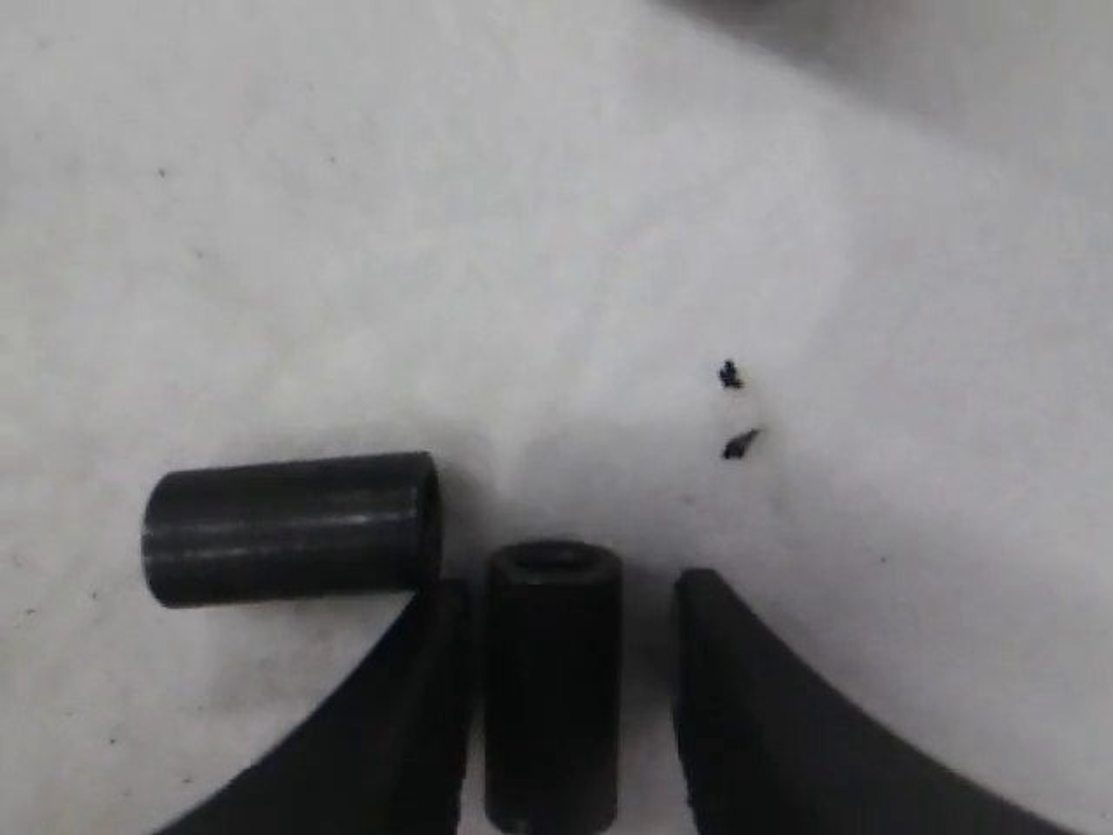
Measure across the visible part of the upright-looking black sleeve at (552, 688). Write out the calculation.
Real size ~ 1.7 cm
Opposite edges: (482, 688), (619, 688)
Size in pixels = 619 - 482 = 137 px
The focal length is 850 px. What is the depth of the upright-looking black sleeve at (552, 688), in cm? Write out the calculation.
Depth = focal length * real size / size in pixels = 850 * 1.7 / 137 = 10.5 cm
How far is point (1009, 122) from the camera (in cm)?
11.6
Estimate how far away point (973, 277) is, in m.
0.116
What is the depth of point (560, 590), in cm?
10.3
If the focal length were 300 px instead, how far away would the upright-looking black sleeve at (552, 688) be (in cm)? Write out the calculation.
Depth = focal length * real size / size in pixels = 300 * 1.7 / 137 = 3.7 cm
